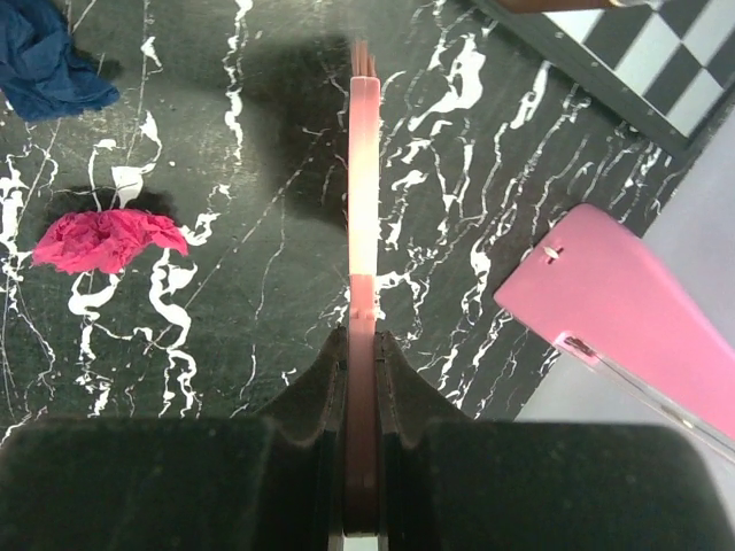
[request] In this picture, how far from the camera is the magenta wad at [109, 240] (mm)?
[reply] 208
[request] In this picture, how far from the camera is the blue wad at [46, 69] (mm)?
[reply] 168
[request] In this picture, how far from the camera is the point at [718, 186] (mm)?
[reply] 391
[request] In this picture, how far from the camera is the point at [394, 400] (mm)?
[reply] 87
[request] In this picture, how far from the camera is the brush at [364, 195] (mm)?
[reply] 133
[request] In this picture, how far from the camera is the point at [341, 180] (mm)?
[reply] 264
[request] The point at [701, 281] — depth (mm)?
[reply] 396
